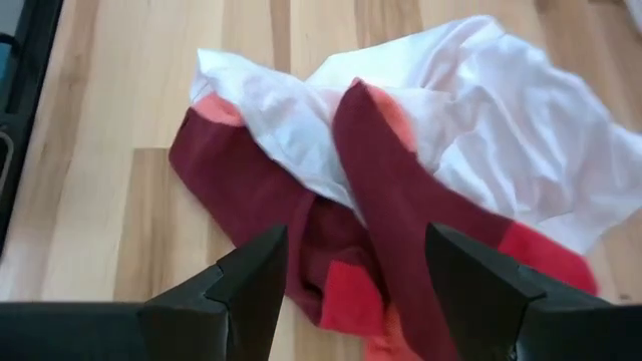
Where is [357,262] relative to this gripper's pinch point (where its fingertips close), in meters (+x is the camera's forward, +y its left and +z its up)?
(0.039, -0.004, -0.018)

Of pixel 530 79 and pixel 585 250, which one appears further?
pixel 585 250

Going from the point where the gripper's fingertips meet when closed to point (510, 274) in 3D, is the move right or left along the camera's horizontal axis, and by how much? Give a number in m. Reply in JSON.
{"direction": "right", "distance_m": 0.029}

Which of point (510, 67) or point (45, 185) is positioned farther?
point (45, 185)

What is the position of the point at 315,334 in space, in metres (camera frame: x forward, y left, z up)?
(0.159, 0.005, -0.075)

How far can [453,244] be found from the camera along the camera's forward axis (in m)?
0.086

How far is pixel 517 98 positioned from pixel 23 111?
25.7 cm

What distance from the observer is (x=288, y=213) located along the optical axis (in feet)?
0.506

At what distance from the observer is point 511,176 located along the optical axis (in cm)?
15.7

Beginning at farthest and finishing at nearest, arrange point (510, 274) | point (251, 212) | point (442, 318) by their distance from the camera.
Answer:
point (251, 212) > point (442, 318) > point (510, 274)

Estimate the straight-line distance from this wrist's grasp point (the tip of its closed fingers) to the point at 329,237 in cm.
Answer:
4.8

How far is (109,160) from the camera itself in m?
0.176

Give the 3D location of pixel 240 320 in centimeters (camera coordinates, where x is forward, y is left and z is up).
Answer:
(6.5, 1.7, -2.8)

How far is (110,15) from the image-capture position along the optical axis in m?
0.203

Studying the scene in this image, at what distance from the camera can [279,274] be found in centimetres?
9.2

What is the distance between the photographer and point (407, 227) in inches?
5.75

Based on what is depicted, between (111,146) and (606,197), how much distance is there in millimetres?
257

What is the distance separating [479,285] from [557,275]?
0.086 meters

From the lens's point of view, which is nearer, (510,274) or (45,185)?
(510,274)

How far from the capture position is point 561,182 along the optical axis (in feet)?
0.494

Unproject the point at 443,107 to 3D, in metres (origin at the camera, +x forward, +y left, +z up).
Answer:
(0.177, -0.065, 0.041)

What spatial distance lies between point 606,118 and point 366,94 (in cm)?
10.4

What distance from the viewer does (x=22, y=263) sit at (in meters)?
0.158

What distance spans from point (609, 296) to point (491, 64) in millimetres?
143

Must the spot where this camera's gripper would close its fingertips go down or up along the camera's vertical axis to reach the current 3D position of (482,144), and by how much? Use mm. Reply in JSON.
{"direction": "up", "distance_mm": 37}

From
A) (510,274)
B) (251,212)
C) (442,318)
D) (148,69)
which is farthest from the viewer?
(148,69)
